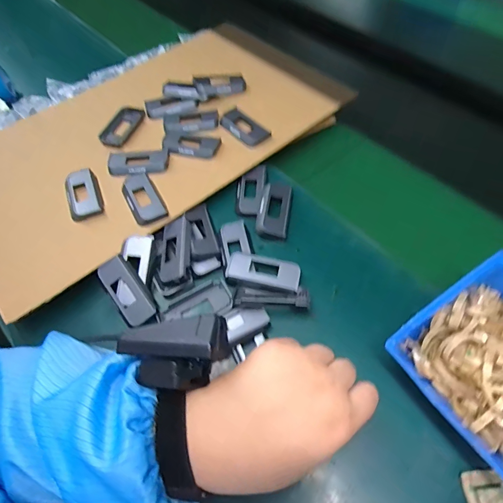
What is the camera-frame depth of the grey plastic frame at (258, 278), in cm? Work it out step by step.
Opposite edges: (227, 265), (300, 279)
True size across the view ≈ 7.7 cm
Apparent size = √((300 − 227)² + (279 − 265)²) = 74 px
Focal length ≈ 360 px
Distance = focal length × true size / apparent size = 360 × 7.7 / 74 = 37.5 cm
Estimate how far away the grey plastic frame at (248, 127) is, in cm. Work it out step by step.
Opposite edges: (224, 113), (263, 141)
True size across the view ≈ 6.4 cm
Apparent size = √((263 − 224)² + (141 − 113)²) = 48 px
Distance = focal length × true size / apparent size = 360 × 6.4 / 48 = 48.0 cm
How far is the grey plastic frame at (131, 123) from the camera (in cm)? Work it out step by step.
Opposite edges: (137, 108), (106, 146)
True size across the view ≈ 6.7 cm
Apparent size = √((137 − 106)² + (146 − 108)²) = 49 px
Distance = focal length × true size / apparent size = 360 × 6.7 / 49 = 49.2 cm
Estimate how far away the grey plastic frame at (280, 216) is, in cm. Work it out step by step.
Opposite edges: (278, 183), (269, 238)
True size across the view ≈ 6.5 cm
Apparent size = √((278 − 269)² + (238 − 183)²) = 56 px
Distance = focal length × true size / apparent size = 360 × 6.5 / 56 = 41.8 cm
